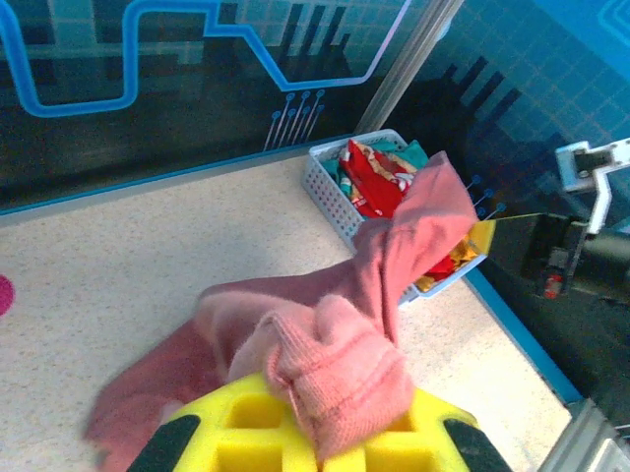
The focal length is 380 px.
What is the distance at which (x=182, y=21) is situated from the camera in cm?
47.0

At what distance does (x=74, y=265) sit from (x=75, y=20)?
0.30 metres

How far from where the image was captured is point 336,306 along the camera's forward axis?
3.12 inches

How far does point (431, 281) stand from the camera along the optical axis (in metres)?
0.66

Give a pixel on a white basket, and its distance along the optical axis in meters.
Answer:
(330, 187), 0.691 meters

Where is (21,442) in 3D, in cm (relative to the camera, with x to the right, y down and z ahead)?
(-31.1, 21.9, 40.3)

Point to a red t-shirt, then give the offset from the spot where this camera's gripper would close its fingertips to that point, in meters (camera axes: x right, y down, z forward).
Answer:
(379, 182), offset (0.118, -0.133, 0.620)

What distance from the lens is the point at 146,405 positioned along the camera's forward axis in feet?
1.45

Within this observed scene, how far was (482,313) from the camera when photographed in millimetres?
754

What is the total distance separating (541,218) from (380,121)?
624 mm

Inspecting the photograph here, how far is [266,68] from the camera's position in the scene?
61.2 cm

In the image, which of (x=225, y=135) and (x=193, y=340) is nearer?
(x=193, y=340)

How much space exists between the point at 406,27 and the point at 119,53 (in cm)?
51.4

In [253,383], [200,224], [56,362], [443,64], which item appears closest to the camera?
[253,383]

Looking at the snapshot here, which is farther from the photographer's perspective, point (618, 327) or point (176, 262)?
point (618, 327)

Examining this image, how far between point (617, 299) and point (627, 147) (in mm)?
117

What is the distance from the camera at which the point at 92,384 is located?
0.45 meters

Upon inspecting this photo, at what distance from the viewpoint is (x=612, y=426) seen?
2.311 feet

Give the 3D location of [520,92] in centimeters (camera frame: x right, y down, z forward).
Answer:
(35.5, -24.7, 65.7)
